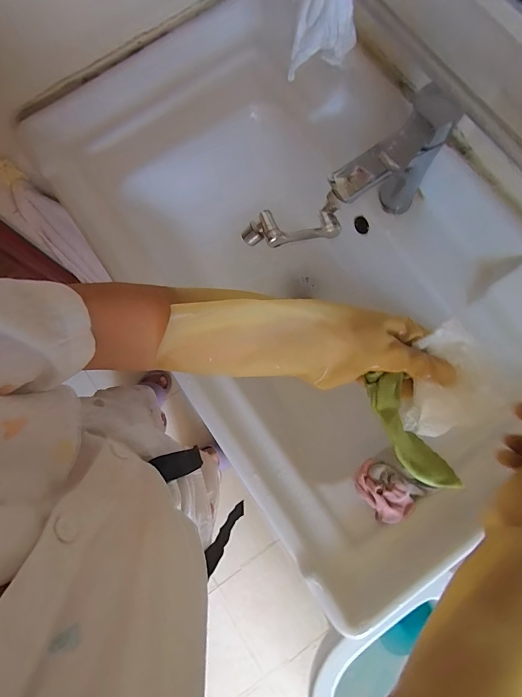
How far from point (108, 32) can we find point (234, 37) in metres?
0.19

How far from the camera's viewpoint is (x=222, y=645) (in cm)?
112.0

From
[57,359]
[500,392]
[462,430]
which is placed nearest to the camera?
[57,359]

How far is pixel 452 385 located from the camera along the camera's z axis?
0.34 metres

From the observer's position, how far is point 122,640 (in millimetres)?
210

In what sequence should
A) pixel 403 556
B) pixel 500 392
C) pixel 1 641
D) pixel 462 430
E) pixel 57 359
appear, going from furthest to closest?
pixel 462 430 > pixel 403 556 > pixel 500 392 > pixel 57 359 > pixel 1 641

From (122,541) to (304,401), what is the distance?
292mm

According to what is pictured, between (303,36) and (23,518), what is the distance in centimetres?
54.6

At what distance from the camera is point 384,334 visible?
0.33 meters

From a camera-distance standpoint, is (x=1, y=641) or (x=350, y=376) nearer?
(x=1, y=641)

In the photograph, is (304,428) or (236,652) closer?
(304,428)

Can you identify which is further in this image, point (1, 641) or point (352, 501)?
point (352, 501)

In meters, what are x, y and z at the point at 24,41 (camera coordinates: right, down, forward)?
(-0.304, -0.394, 0.472)

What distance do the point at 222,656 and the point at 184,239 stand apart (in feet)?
4.01

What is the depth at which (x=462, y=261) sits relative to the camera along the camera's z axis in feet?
2.02

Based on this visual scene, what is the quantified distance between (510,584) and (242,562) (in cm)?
108.6

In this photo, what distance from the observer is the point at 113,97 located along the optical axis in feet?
1.83

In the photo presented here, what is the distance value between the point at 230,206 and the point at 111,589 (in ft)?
1.95

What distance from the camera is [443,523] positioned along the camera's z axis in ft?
1.42

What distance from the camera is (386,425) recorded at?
1.145 feet

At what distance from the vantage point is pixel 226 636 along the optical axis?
1.13 metres

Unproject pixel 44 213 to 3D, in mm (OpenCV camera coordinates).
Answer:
(-390, -242, 660)

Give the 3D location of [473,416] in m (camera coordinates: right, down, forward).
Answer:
(0.197, 0.063, 0.341)
